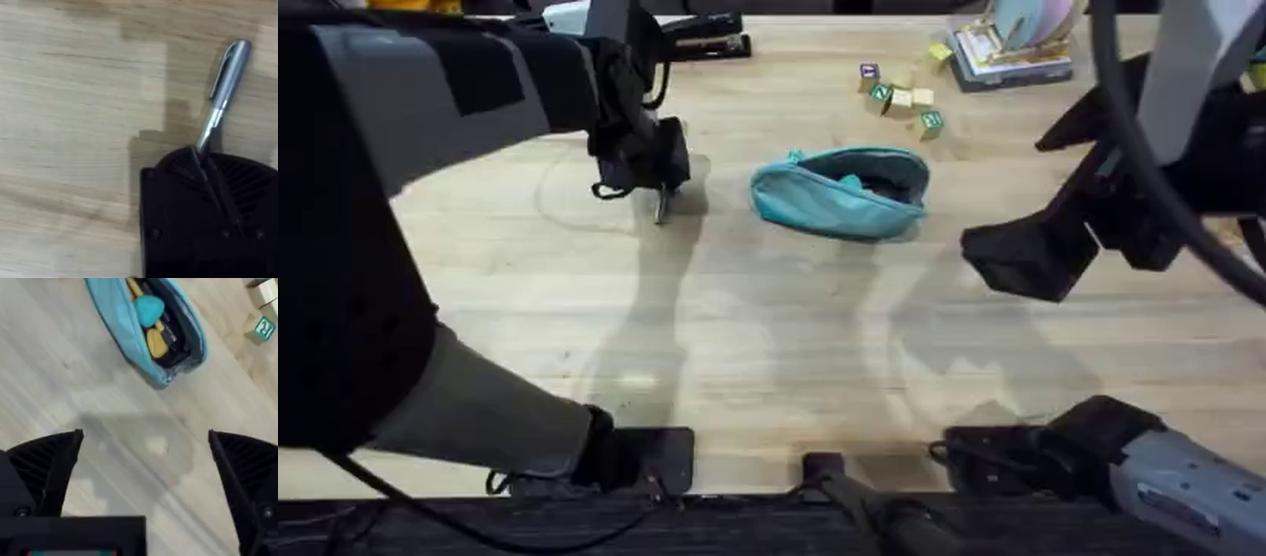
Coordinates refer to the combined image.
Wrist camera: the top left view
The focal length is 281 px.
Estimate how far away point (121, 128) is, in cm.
20.4
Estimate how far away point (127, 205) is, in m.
0.22
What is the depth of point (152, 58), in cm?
19.1
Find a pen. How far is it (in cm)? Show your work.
Pixel: (221, 93)
Opposite edges: (211, 91), (230, 99)
Span in the image = √((230 − 211)² + (99 − 91)²) = 21 px
Real span ≈ 1.4 cm
Depth = focal length × real span ÷ span in the image = 281 × 1.4 ÷ 21 = 18.7 cm
